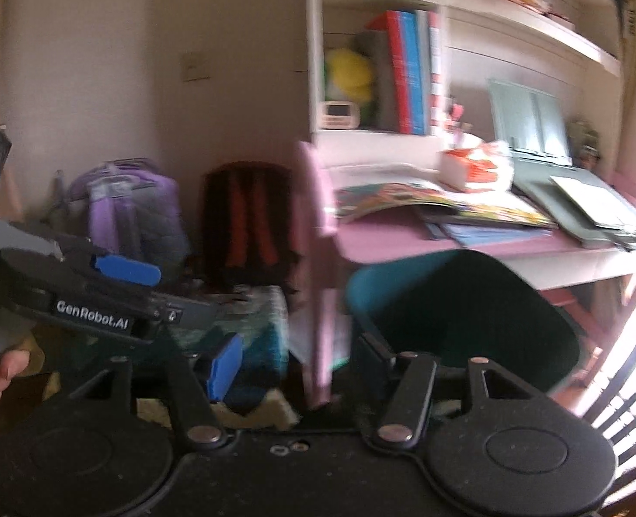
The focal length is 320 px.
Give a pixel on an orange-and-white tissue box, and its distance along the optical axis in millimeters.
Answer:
(475, 162), 511 millimeters

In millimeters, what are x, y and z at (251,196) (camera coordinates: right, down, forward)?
(-173, -164, 830)

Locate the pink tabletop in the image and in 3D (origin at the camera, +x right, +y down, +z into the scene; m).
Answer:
(395, 236), at (0.103, -0.029, 0.426)

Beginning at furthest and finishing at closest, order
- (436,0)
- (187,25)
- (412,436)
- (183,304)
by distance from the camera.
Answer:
1. (187,25)
2. (436,0)
3. (183,304)
4. (412,436)

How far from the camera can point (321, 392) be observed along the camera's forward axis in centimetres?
61.1

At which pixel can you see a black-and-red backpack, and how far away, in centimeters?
[249,219], 83.8 centimeters

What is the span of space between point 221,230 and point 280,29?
56.9 cm

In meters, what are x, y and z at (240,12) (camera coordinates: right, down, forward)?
(-0.191, -0.646, 0.652)

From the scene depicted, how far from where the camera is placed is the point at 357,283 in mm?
335

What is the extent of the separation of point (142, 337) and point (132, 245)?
2.065 ft

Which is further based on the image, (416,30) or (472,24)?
(472,24)

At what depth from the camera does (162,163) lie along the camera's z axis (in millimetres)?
817

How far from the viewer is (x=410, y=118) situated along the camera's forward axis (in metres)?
0.638

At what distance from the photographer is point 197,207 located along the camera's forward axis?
2.896 feet

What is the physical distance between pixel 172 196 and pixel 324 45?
20.95 inches

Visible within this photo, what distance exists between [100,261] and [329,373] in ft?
1.566

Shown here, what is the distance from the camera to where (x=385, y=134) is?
655 mm

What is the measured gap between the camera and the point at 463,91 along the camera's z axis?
78.1cm

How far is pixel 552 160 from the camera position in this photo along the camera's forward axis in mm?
743

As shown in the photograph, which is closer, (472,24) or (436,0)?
(436,0)
